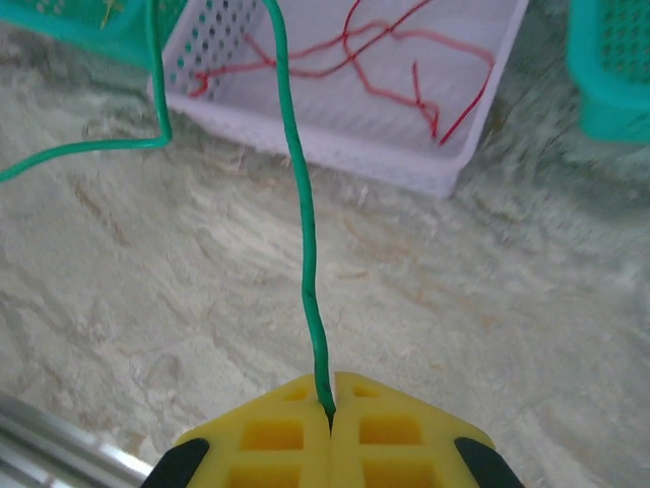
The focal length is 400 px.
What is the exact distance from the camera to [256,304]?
333mm

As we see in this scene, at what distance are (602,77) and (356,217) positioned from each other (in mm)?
184

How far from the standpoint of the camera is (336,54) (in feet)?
1.21

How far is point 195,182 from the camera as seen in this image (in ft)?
1.24

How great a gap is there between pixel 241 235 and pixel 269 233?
0.088ft

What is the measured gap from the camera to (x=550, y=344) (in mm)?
272

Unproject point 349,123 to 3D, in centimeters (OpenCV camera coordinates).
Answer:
(2.1, -10.7, 35.0)

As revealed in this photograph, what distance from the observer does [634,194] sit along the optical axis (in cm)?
28.1

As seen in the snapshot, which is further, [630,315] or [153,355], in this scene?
[153,355]

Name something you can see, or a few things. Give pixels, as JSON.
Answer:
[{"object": "lilac basket", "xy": [406, 175]}, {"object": "green cable", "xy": [301, 179]}]

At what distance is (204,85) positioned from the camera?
1.172ft

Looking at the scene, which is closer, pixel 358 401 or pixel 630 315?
pixel 358 401

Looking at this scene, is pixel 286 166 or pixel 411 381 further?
pixel 286 166

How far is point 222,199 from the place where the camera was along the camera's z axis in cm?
36.6

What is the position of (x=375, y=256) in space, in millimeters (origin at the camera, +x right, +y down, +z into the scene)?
(39, 10, 317)

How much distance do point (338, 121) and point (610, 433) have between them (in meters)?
0.30

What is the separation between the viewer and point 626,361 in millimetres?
258

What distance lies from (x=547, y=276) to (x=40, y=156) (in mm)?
517
